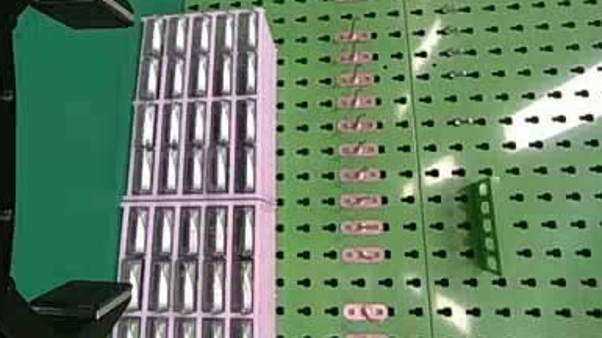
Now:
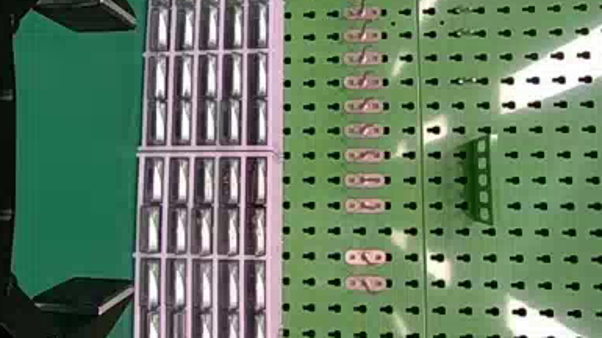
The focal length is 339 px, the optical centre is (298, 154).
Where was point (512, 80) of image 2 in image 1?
[510, 120]
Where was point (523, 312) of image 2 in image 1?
out of view
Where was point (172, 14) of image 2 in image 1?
[163, 64]
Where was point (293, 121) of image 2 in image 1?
[286, 166]
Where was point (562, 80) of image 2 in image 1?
[562, 119]
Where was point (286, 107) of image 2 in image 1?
[279, 152]
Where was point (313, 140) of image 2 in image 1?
[307, 185]
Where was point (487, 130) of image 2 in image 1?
[488, 172]
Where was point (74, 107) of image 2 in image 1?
[52, 158]
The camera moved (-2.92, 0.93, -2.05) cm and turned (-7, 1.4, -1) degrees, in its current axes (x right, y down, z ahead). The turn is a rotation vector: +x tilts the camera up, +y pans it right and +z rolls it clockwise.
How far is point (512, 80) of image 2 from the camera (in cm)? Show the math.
Same point in image 1: (510, 120)
Lens distortion: small
Corrected for the turn = (510, 120) rotated by (7, -1.4, 1) degrees = (503, 82)
Disparity in x = 503 - 512 = -9 px, too small to triangulate
Depth ≈ 67.7 cm
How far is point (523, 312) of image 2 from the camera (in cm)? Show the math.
Same point in image 1: out of view, so can't triangulate
Depth ≈ 64.5 cm
